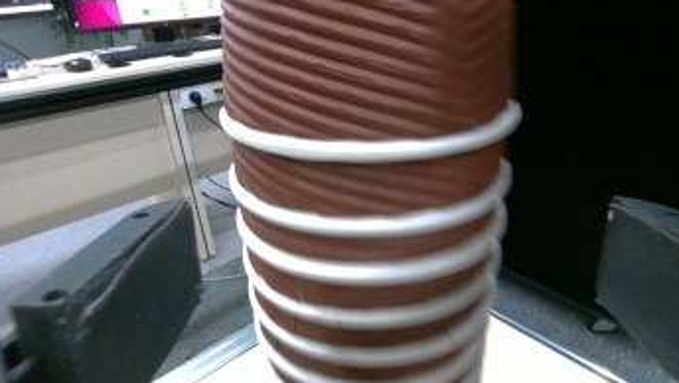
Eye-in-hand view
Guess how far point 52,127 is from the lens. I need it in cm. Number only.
121.4
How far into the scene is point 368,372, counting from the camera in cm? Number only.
12.3
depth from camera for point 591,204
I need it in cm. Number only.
105.6
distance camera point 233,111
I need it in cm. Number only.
11.3
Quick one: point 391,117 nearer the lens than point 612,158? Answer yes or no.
Yes
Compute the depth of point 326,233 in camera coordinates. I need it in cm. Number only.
10.5
